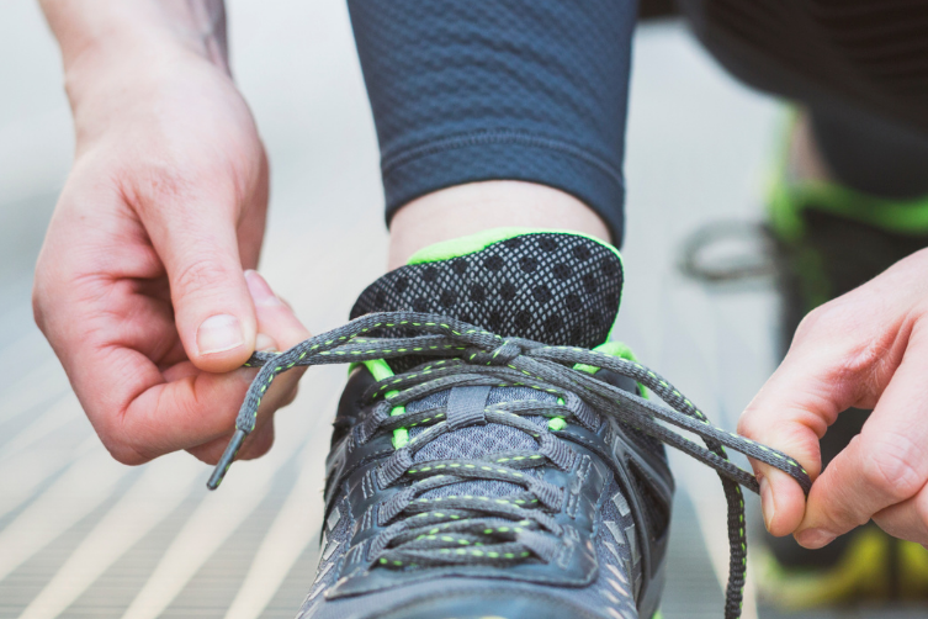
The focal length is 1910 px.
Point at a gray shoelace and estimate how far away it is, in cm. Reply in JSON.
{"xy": [516, 371], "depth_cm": 52.2}
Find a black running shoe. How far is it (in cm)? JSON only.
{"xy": [489, 539], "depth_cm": 47.7}
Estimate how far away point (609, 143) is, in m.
0.569
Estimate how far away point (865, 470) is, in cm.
46.0
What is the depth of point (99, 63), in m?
0.573
